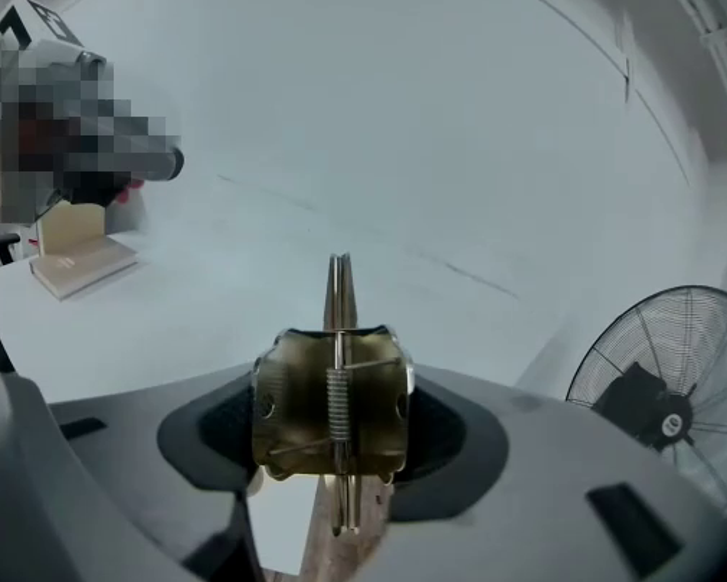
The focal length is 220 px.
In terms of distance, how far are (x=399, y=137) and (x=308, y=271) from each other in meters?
0.46

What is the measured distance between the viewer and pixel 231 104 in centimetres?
42.0

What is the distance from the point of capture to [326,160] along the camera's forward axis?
509mm

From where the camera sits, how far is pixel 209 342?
53.2cm

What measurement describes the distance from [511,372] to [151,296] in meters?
1.35

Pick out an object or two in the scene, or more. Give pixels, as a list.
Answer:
- clip (331, 402)

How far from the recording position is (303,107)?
44.5 cm

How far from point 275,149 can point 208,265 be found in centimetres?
43.9

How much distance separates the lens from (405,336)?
72.9 centimetres

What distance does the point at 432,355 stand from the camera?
76.5 cm

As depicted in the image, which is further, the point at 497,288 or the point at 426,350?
the point at 426,350

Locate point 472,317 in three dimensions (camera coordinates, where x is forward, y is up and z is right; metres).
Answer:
(0.709, -0.094, 0.364)

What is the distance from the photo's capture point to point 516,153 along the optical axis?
50.3 centimetres

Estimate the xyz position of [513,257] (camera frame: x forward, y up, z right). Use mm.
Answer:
(628, 93, 475)

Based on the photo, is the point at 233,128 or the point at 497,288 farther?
the point at 497,288

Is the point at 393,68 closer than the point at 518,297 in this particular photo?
Yes

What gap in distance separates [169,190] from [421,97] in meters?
0.84

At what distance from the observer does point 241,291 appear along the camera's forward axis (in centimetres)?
61.8
